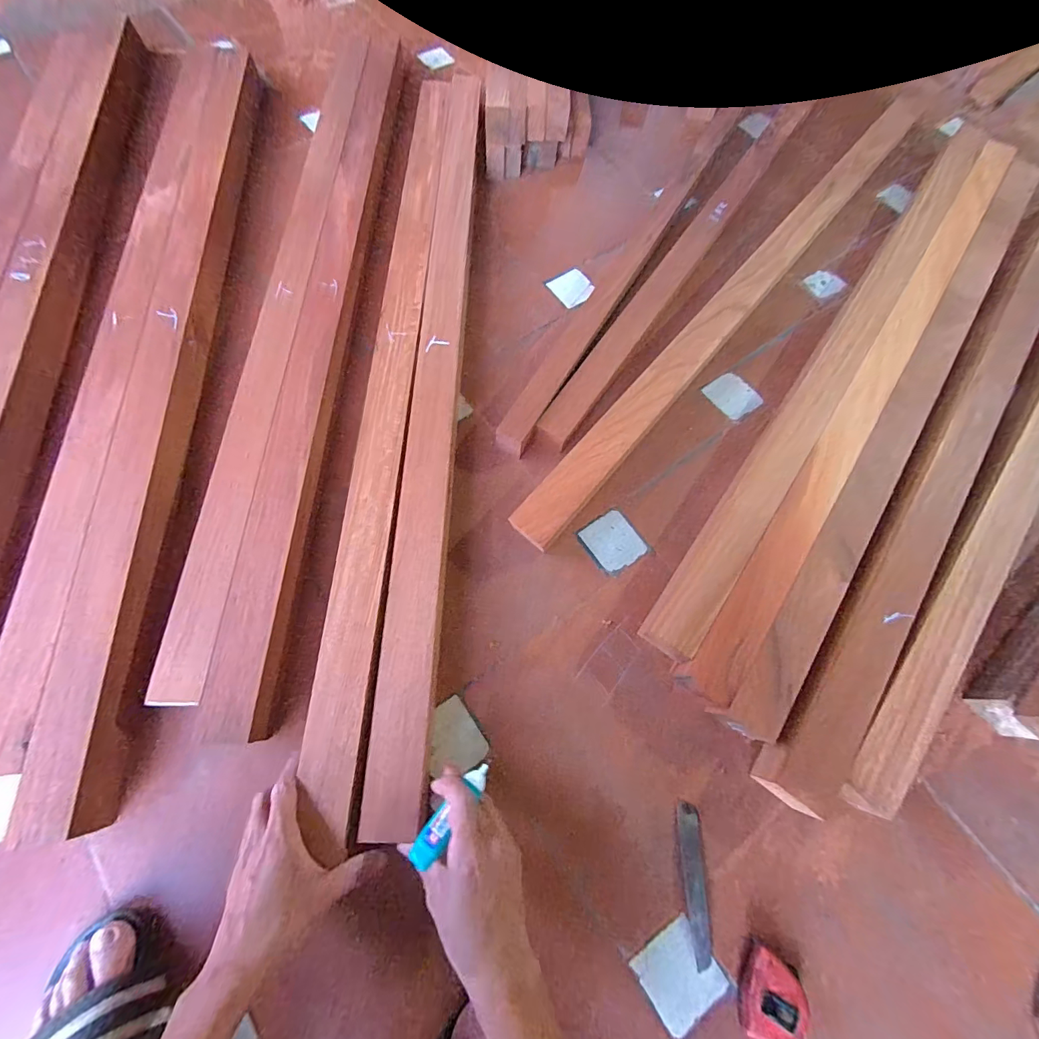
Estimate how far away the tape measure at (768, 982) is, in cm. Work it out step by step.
Opposite edges: (759, 940), (759, 1038)
Physical span across the line of sight ≈ 9.2 cm
Span in the image = 1038 − 940 = 98 px
Focal length ≈ 440 px
Distance = focal length × physical span / span in the image = 440 × 9.2 / 98 = 41.3 cm
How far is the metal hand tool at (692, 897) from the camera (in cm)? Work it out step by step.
Opposite edges: (686, 802), (704, 972)
Physical span across the line of sight ≈ 17.4 cm
Span in the image = √((704 − 686)² + (972 − 802)²) = 171 px
Distance = focal length × physical span / span in the image = 440 × 17.4 / 171 = 44.8 cm
